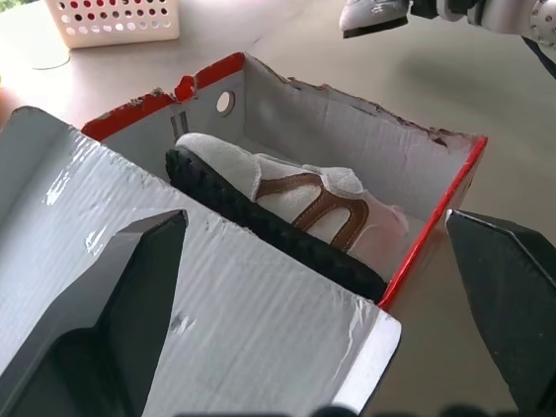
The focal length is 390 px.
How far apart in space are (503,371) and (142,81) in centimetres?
39.8

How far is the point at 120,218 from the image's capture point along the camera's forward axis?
148 mm

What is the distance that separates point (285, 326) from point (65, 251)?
92mm

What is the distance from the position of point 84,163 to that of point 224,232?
0.224 ft

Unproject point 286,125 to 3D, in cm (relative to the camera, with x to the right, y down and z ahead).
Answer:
(0.7, -6.0, 28.1)

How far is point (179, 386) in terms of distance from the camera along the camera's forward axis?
12.8 centimetres

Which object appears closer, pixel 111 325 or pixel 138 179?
pixel 111 325

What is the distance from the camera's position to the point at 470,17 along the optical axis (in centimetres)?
32.2

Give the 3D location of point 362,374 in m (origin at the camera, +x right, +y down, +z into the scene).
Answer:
(0.025, 0.048, 0.113)

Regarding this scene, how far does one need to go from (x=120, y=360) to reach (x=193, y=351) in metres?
0.07

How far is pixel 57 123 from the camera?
0.16 m

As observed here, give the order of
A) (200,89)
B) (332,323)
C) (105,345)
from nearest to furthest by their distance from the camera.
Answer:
(105,345) < (332,323) < (200,89)

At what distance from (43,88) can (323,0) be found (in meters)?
0.41

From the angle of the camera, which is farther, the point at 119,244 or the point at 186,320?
the point at 186,320

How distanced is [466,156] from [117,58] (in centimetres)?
37.8

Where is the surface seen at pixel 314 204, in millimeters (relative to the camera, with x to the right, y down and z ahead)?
(19, -2, 201)

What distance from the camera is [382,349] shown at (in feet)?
0.37

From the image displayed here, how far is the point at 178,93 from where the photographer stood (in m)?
0.24

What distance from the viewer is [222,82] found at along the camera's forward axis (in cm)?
27.0

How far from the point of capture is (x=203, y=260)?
13.8cm

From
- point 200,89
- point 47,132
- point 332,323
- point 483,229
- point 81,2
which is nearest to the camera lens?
point 483,229

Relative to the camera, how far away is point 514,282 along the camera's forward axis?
0.07 metres

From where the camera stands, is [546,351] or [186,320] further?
[186,320]
